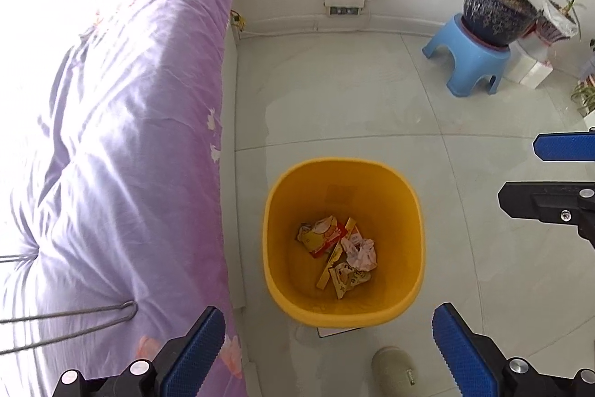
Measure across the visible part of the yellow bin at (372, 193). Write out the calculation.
Physical size ~ 22.3 cm
Edge pixels: (343, 158), (343, 327)
Size in pixels = 327 - 158 = 169 px
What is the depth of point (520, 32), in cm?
56.5
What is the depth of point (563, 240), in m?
0.791
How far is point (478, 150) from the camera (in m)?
0.831
